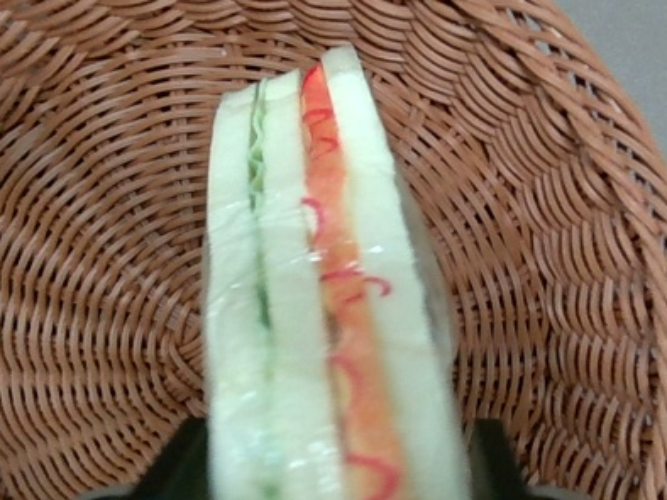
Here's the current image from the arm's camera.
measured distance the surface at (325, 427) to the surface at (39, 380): 0.160 m.
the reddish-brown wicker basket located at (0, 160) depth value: 0.239 m.
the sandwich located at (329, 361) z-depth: 0.136 m.
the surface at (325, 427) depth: 0.128 m.
